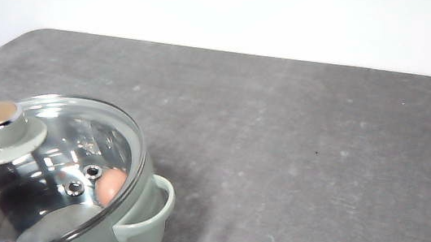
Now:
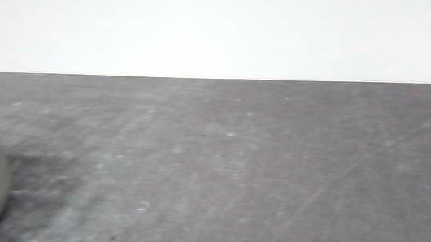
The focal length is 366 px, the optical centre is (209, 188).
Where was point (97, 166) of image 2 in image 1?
[222, 185]
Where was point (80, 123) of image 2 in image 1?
[198, 122]
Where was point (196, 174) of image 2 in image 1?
[314, 206]
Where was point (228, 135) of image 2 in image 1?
[342, 154]
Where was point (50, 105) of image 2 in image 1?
[166, 93]
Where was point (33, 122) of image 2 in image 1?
[156, 117]
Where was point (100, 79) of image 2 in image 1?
[206, 56]
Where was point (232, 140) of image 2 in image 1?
[347, 163]
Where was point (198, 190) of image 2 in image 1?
[317, 228]
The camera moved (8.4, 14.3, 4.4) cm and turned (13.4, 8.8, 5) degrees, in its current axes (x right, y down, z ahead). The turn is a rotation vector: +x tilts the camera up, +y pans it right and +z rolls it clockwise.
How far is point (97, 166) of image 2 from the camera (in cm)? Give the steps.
In image 1: (222, 185)
Lens distortion: small
Corrected for the turn = (222, 185) rotated by (-13.4, -8.8, -5) degrees = (169, 274)
Disparity in y = 274 − 166 = 108 px
Pixels from centre = 274 − 188 = 86 px
Depth = (focal length × move down − pixels from centre × move ahead) / disparity = (366 × 14.3 − 86 × 4.4) / 108 = (5233.8 − 378.4) / 108 = 4855.4 / 108 = 45.0 cm
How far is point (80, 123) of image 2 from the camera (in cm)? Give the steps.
In image 1: (198, 122)
Lens distortion: small
Corrected for the turn = (198, 122) rotated by (-13.4, -8.8, -5) degrees = (139, 212)
Disparity in y = 212 − 123 = 89 px
Pixels from centre = 212 − 188 = 24 px
Depth = (focal length × move down − pixels from centre × move ahead) / disparity = (366 × 14.3 − 24 × 4.4) / 89 = (5233.8 − 105.6) / 89 = 5128.2 / 89 = 57.6 cm
